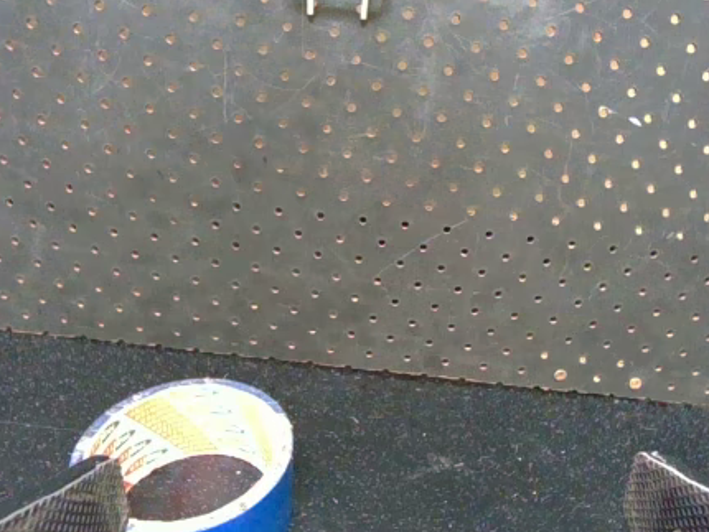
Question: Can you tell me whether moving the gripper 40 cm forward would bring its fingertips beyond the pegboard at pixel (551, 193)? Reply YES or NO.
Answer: YES

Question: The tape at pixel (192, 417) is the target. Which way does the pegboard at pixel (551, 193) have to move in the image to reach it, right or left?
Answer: left

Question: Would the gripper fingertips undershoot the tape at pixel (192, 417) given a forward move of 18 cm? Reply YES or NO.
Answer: NO

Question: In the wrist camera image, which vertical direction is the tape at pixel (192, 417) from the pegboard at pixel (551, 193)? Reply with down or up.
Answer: down

